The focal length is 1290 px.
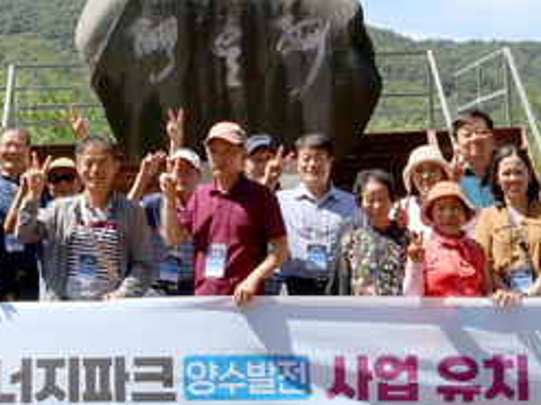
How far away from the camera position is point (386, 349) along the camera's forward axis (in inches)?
240

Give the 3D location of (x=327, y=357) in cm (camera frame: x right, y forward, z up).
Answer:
(26, 605, -72)

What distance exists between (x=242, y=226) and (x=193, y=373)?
0.73m

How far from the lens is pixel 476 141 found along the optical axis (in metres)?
7.42

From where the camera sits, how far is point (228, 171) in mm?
6144

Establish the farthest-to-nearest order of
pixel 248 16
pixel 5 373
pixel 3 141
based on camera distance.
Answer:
pixel 248 16, pixel 3 141, pixel 5 373

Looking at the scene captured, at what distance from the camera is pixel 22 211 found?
625 cm

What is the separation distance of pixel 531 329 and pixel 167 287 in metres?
1.81

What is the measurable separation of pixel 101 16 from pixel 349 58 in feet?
7.66

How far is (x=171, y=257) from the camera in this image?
6.61 m

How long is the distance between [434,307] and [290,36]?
21.1 ft

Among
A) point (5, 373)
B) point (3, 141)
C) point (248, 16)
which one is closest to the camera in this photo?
point (5, 373)

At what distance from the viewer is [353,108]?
1221cm

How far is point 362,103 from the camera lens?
1220 cm

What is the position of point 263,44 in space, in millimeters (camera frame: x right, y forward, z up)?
(-66, 12193, 1479)

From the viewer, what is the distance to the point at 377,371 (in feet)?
19.9

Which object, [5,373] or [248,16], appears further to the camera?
[248,16]

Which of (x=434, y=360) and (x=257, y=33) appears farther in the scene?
(x=257, y=33)

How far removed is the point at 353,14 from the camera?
1216 cm

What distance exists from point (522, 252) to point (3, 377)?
8.42 ft

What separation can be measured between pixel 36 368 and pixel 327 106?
6607 millimetres

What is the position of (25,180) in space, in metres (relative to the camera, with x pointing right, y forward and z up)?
(-1.20, 6.25, 0.11)
